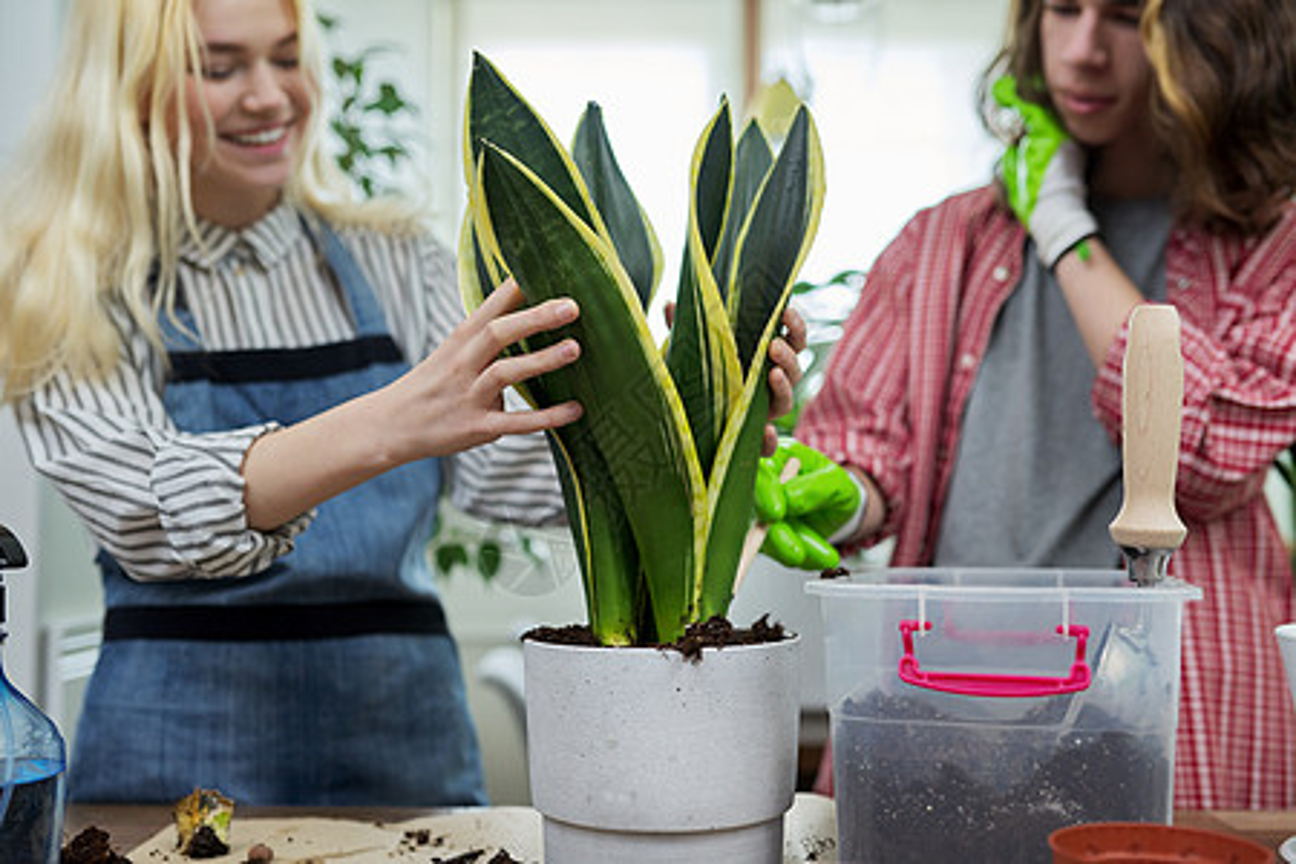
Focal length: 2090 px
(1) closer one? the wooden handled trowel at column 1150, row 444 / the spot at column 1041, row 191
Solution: It's the wooden handled trowel at column 1150, row 444.
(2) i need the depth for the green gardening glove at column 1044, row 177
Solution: The camera is 6 feet from the green gardening glove at column 1044, row 177.
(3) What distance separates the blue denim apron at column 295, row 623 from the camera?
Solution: About 5 feet.
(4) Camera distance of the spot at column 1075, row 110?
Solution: 6 feet, roughly.
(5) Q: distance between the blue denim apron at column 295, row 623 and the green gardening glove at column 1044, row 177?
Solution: Looks like 2 feet.
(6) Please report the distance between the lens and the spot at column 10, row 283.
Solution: The camera is 5 feet from the spot at column 10, row 283.
